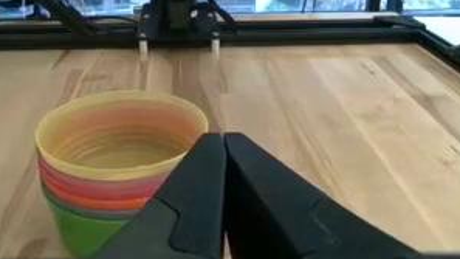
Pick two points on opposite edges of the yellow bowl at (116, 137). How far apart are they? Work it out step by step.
Physical span ≈ 11.6 cm
Edges: (36, 143), (207, 128)
Span in the image = √((207 - 36)² + (143 - 128)²) = 172 px
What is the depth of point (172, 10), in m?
0.75
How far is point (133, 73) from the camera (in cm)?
66.7
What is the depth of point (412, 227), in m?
0.37
